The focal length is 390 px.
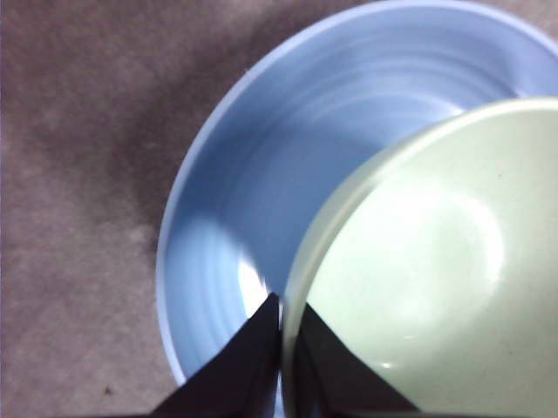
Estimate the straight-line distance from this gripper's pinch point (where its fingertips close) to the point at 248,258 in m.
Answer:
0.042

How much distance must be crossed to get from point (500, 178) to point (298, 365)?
0.335 feet

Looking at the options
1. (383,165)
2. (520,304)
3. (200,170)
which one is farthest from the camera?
(520,304)

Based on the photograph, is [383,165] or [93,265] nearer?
[383,165]

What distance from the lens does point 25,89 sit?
142 mm

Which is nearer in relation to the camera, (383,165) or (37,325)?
(383,165)

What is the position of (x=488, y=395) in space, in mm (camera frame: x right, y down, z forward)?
(78, 72, 153)

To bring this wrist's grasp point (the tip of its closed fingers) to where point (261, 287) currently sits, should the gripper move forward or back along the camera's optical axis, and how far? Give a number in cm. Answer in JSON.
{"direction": "forward", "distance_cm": 4.2}

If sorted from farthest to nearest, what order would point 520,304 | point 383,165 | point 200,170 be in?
point 520,304
point 200,170
point 383,165

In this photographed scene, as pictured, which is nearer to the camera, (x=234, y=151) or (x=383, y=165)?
(x=383, y=165)

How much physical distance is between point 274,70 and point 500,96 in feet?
0.341

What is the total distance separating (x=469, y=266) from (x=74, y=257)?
6.23 inches

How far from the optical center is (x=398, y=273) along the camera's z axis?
0.159 meters

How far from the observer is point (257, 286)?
165mm

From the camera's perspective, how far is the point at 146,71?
149mm

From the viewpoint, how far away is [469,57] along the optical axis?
0.165 metres

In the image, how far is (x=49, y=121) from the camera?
146 mm

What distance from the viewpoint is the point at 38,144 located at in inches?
5.76

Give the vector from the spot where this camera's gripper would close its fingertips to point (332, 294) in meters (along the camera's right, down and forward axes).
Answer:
(0.016, 0.002, 0.021)

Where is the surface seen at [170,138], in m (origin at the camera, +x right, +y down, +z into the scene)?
(-0.045, -0.028, 0.154)

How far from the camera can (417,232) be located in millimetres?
157

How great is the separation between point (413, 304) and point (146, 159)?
0.121 meters

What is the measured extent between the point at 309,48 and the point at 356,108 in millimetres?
34

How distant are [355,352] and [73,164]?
0.126 m

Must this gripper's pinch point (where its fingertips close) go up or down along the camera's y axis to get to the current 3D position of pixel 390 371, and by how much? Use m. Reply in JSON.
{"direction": "down", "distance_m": 0.033}

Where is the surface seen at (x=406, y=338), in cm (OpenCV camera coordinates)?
(4.9, 5.2, 16.0)

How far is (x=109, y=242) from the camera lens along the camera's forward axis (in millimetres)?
157
